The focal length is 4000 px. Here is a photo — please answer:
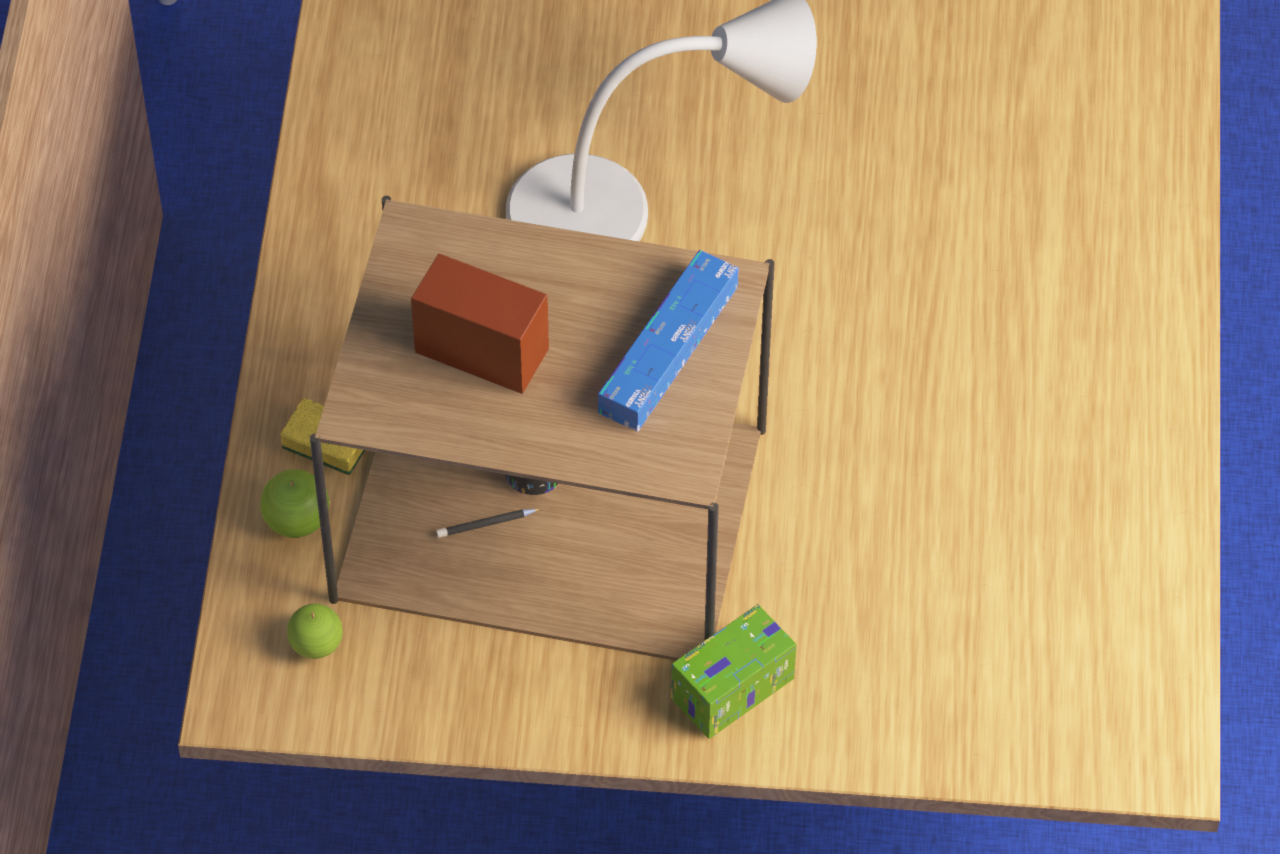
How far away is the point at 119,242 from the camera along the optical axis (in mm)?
5181

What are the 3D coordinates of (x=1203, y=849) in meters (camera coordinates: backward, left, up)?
(-4.965, -0.699, -0.524)

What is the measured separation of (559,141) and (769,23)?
373 mm

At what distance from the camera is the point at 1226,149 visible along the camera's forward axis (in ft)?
18.296

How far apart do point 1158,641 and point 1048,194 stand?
616 millimetres

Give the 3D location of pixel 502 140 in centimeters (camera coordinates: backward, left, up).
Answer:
(-473.8, 16.3, 33.9)

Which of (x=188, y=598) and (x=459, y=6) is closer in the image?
(x=459, y=6)

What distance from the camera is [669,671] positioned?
14.216 ft

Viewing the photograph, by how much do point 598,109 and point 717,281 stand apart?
40.5 centimetres

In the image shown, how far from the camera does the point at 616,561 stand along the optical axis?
4402 millimetres

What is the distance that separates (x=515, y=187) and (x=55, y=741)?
935 mm

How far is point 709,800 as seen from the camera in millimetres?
5002

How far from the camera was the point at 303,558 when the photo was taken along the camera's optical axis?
4.412 meters

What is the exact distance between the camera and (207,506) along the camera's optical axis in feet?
17.201

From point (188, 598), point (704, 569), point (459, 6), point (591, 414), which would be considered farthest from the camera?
point (188, 598)

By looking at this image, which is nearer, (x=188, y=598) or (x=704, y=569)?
(x=704, y=569)

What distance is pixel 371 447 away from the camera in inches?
161.80

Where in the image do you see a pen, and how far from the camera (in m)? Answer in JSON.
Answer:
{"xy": [483, 522], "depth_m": 4.420}
